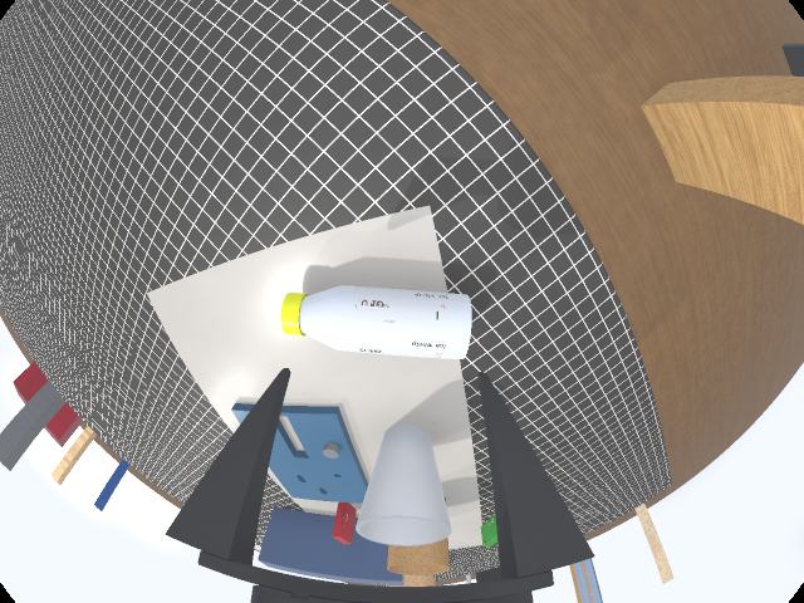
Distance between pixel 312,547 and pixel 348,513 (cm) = 9.7
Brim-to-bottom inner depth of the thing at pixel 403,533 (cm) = 10.4
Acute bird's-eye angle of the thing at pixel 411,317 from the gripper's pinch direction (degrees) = 3
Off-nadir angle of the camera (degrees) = 27
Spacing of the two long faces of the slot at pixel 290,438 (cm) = 2.0
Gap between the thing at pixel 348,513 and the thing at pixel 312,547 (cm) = 3.1
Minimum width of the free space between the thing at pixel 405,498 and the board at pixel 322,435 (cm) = 3.5
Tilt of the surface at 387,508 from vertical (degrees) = 7
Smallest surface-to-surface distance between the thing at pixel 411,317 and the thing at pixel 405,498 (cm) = 10.2
